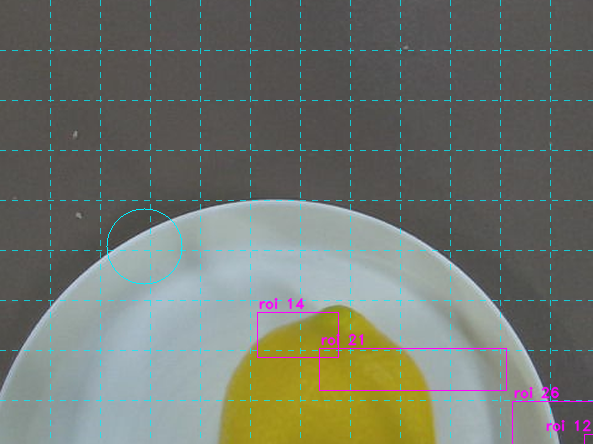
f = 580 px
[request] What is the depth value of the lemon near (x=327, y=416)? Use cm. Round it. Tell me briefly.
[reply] 16 centimetres from the camera.
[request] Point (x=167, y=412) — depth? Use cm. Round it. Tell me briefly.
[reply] 19 centimetres, roughly.
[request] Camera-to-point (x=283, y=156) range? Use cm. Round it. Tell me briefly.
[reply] It's roughly 21 centimetres from the lens.
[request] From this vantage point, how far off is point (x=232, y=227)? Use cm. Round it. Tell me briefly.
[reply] Roughly 19 centimetres from the viewpoint.
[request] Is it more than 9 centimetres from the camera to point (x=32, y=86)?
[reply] yes
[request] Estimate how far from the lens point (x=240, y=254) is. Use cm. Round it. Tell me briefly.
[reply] Approximately 19 centimetres.
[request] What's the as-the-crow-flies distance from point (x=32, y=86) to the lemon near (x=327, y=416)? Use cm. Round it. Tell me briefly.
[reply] Roughly 16 centimetres.
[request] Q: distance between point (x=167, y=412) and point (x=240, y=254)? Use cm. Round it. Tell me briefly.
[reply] approx 6 centimetres
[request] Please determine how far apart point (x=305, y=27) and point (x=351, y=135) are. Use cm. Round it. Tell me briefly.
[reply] About 4 centimetres, straight-line.
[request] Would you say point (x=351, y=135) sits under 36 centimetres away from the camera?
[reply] yes
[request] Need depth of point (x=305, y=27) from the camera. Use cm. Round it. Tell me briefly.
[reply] Point (x=305, y=27) sits about 22 centimetres away.
